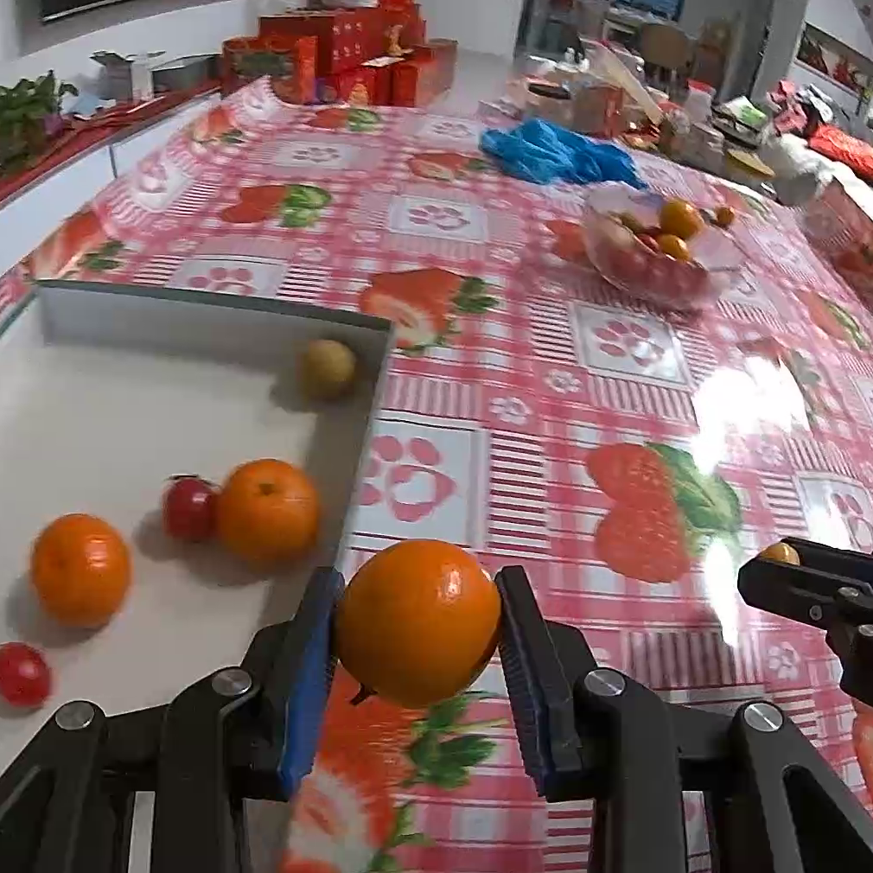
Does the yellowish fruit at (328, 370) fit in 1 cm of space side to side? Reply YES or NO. NO
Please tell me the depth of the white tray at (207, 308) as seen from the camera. About 24.0 cm
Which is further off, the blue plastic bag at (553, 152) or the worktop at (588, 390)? The blue plastic bag
